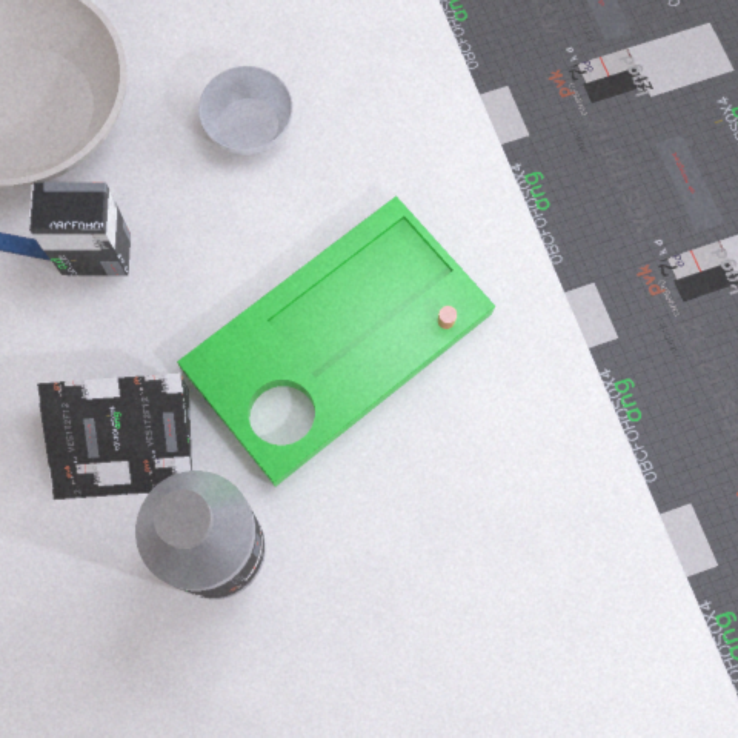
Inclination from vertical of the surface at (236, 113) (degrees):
89
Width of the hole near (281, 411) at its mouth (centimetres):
4.6
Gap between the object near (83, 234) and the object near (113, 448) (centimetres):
8.8
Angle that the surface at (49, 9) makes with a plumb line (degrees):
33
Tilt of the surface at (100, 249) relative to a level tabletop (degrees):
90
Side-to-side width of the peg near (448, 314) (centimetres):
1.2
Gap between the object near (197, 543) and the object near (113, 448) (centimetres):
1.0
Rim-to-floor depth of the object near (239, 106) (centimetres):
2.6
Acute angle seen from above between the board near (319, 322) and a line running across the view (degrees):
40
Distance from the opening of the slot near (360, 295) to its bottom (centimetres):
0.6
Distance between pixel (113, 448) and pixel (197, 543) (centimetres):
17.9
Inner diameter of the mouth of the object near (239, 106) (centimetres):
6.7
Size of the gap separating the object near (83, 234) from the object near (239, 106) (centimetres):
8.8
